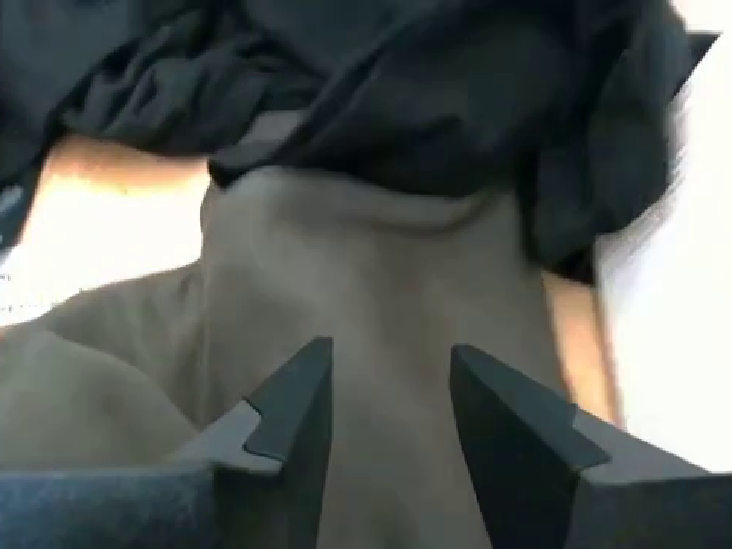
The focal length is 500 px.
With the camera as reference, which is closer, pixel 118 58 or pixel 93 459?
pixel 93 459

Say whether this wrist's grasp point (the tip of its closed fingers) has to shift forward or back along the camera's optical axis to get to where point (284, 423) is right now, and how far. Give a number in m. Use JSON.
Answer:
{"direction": "back", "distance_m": 0.042}

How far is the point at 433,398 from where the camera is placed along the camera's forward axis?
15.1 centimetres

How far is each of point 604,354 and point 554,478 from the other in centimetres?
15.9

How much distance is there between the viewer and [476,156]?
17.6cm

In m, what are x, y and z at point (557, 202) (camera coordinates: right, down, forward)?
(0.071, -0.027, 0.185)

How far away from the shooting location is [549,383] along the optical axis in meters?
0.173

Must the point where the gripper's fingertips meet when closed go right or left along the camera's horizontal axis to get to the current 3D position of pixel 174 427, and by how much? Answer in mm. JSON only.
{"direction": "left", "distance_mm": 58}

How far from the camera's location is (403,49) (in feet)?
0.484

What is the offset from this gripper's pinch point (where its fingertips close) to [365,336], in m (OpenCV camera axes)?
(-0.007, 0.000, 0.045)

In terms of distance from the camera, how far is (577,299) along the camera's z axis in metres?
0.218

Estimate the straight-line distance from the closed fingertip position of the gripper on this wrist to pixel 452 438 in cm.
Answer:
5.0

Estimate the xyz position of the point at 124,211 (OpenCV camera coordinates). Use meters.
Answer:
(-0.108, -0.028, 0.216)

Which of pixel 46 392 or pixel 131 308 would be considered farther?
pixel 131 308

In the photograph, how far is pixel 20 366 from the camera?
0.117 m

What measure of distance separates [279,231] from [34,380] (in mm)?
80

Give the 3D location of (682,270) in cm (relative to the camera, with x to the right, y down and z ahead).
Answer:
(10.2, -0.1, 16.2)

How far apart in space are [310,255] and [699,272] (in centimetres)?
12.1

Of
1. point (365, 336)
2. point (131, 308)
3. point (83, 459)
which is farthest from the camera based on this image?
point (131, 308)

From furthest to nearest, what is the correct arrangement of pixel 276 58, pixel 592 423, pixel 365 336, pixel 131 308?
pixel 276 58, pixel 131 308, pixel 365 336, pixel 592 423

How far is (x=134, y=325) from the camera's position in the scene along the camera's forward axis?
17.9cm

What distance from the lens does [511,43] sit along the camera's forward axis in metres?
0.158

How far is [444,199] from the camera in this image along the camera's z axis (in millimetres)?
190

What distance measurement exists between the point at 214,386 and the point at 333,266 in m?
0.055

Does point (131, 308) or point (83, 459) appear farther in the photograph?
point (131, 308)

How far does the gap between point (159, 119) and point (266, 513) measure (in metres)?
0.198

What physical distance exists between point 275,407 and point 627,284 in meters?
0.167
